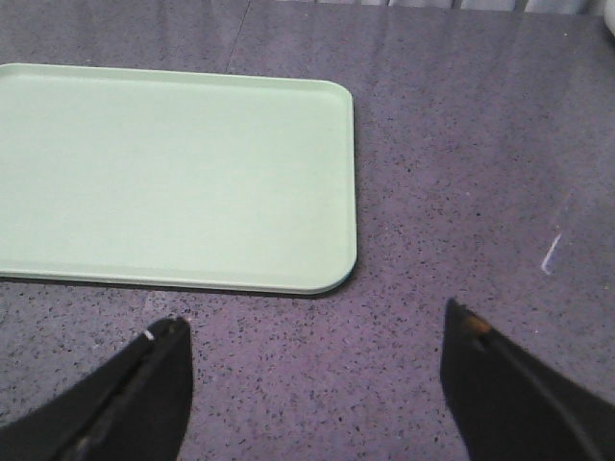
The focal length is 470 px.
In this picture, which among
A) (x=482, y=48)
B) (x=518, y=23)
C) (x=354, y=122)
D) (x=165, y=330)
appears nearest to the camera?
(x=165, y=330)

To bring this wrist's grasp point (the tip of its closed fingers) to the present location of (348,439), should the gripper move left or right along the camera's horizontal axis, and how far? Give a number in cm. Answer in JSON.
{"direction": "right", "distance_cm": 2.0}

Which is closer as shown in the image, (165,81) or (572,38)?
(165,81)

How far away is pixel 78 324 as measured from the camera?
0.970ft

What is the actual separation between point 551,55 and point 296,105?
1.064 feet

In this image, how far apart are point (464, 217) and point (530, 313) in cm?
8.9

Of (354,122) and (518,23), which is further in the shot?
(518,23)

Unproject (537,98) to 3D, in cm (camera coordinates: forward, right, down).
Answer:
(49.5, 24.2, -12.5)

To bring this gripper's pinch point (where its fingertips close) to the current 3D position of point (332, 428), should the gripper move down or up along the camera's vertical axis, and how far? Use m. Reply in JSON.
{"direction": "down", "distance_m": 0.080}

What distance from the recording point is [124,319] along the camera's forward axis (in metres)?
0.30

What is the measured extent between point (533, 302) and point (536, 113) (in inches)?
9.42

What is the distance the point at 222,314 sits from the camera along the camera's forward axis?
302 millimetres

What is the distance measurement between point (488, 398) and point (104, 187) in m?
0.35

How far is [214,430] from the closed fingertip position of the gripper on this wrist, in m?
0.17

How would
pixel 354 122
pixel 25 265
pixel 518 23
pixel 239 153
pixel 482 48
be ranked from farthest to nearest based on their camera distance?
pixel 518 23 > pixel 482 48 > pixel 354 122 > pixel 239 153 > pixel 25 265

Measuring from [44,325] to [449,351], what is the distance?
0.27 meters

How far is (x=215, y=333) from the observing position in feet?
0.96

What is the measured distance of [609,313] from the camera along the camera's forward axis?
0.31m

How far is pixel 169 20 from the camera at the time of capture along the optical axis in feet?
1.99

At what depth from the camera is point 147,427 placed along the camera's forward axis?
9.0 centimetres

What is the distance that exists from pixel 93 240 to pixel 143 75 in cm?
22.4

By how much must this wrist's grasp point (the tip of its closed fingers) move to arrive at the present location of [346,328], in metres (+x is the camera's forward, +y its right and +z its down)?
(0.181, 0.023, 0.037)

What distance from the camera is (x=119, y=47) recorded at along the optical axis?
21.70 inches

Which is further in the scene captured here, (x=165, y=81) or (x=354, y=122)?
(x=165, y=81)

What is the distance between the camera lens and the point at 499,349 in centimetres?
9.1

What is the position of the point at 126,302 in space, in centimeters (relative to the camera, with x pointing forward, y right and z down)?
(30.8, -11.5, 5.4)

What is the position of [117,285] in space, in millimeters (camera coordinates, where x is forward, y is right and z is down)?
(316, -124, 44)
